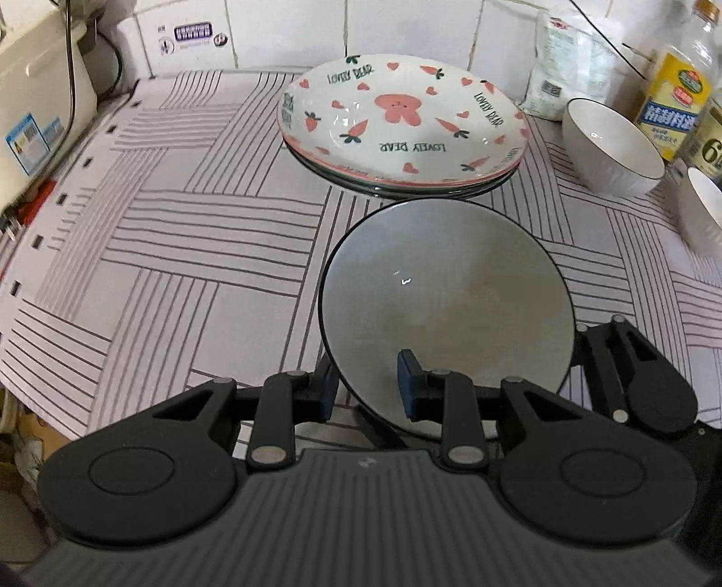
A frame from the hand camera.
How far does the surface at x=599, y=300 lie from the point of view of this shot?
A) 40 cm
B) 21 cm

B

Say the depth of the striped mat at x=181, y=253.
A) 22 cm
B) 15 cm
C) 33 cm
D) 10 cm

A

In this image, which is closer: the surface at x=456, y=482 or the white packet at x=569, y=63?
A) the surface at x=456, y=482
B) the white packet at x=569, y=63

A

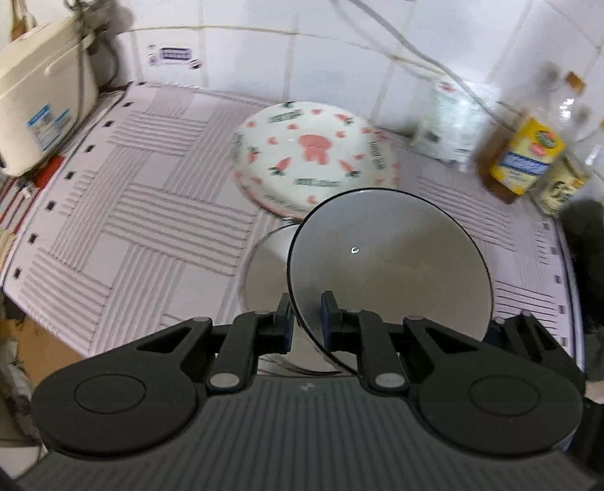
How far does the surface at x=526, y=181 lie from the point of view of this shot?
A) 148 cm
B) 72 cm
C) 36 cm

C

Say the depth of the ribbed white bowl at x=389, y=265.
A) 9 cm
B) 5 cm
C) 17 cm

C

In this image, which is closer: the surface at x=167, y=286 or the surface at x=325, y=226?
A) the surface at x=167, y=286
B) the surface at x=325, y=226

B

